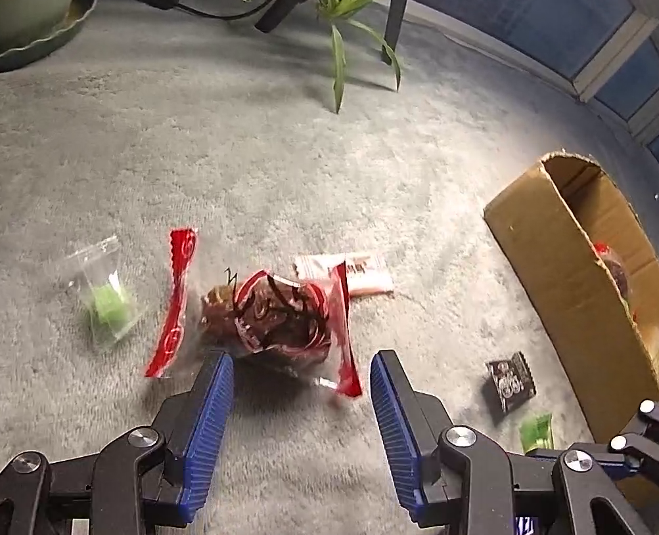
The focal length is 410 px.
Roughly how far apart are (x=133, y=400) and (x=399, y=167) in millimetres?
211

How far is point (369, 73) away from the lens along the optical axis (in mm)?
318

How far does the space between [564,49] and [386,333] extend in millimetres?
885

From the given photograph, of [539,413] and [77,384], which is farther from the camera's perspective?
[539,413]

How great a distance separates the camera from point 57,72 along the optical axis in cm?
17.2

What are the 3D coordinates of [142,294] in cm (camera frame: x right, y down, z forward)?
(-7.1, 1.1, 14.2)

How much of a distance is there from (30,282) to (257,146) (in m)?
0.14

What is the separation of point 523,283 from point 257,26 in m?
0.28

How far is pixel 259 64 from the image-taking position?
0.26 m

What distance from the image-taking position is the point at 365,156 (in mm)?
249

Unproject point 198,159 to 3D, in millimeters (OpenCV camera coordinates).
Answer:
(-64, -54, 187)

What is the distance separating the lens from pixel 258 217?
0.610 feet

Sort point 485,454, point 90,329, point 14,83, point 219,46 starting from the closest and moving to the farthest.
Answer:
point 485,454 → point 90,329 → point 14,83 → point 219,46

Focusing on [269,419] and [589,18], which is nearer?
[269,419]

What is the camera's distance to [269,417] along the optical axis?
14.2 centimetres

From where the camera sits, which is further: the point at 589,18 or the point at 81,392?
the point at 589,18

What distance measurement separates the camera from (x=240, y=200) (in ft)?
0.61

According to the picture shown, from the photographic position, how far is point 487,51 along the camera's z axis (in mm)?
582

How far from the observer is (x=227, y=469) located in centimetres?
12.4

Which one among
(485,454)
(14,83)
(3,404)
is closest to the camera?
(485,454)

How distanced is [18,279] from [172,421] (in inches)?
3.64

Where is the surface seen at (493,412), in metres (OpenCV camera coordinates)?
(0.087, 0.076, 0.191)

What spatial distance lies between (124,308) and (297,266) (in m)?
0.08
